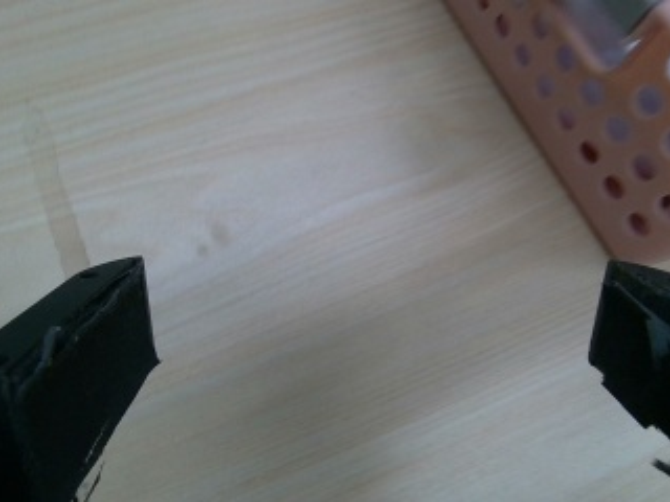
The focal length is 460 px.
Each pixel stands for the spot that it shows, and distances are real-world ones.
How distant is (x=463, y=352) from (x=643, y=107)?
0.315 feet

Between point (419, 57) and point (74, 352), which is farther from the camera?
point (419, 57)

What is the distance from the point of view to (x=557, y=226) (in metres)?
0.180

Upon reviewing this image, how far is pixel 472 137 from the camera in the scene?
0.190 meters

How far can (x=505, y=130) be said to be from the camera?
0.630 ft

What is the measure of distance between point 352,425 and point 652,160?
0.128 metres

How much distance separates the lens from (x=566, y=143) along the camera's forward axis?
0.172m

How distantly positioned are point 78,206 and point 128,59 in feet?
0.224

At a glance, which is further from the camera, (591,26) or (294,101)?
(294,101)

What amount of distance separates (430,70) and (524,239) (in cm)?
8.4

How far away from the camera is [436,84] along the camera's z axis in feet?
0.645

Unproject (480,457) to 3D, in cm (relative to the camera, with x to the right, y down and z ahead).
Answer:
(4.9, 7.0, 15.4)

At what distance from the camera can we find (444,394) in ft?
0.522

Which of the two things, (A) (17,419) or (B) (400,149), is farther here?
(B) (400,149)

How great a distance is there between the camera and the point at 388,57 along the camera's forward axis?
0.654ft

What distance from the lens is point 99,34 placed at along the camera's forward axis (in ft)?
0.636

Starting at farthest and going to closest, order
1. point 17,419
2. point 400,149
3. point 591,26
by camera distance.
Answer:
point 400,149, point 591,26, point 17,419

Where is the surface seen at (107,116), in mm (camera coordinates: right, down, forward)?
(-92, -55, 183)

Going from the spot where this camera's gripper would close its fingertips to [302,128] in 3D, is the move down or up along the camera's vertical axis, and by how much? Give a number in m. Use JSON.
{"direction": "up", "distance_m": 0.058}

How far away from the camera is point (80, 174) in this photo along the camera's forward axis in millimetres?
174

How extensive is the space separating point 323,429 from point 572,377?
3.59 inches

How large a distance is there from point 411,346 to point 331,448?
44 millimetres

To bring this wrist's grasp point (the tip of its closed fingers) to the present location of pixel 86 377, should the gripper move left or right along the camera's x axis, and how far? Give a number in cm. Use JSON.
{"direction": "left", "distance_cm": 4.6}

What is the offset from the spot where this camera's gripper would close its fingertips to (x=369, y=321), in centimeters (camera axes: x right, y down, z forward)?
(0.4, 1.8, 5.1)

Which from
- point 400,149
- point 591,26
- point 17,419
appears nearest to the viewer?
point 17,419

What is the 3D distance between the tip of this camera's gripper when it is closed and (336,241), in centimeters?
6.1

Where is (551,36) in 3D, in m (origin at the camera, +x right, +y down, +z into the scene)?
(0.074, -0.074, 0.156)
